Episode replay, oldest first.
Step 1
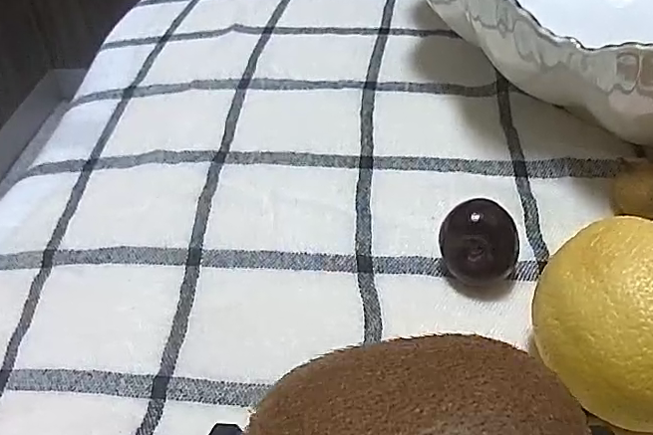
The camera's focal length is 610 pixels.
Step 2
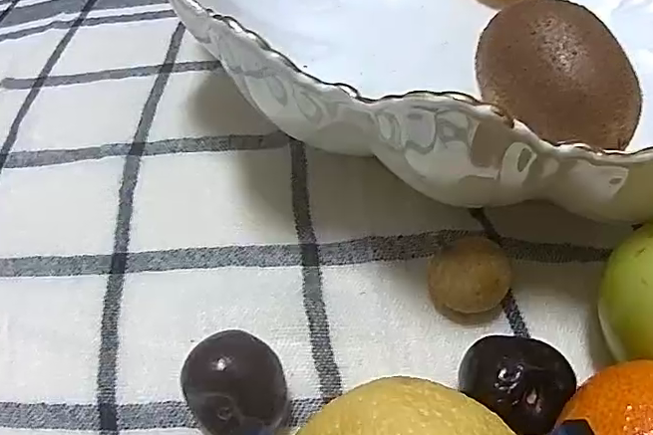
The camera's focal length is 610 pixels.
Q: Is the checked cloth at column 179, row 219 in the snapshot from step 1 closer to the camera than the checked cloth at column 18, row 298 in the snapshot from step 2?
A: no
